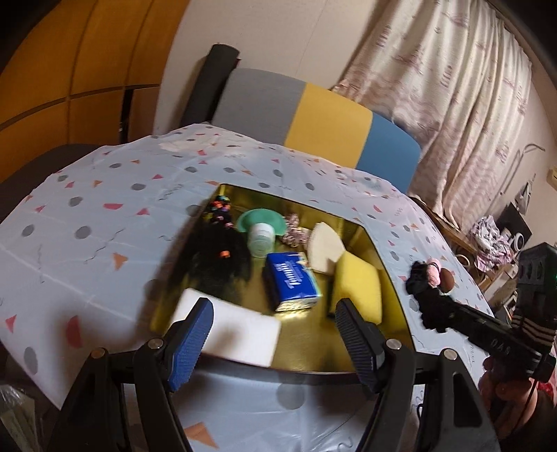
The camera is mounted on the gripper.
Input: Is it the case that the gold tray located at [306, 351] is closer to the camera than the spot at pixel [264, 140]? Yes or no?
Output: Yes.
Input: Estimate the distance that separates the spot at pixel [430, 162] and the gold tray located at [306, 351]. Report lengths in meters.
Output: Approximately 1.422m.
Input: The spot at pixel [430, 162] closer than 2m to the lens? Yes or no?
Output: Yes.
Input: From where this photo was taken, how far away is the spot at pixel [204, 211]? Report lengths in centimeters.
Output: About 27.2cm from the camera.
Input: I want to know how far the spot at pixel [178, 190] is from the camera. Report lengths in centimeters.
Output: About 37.7cm from the camera.
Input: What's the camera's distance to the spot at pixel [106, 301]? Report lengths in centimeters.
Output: Roughly 17.6cm.
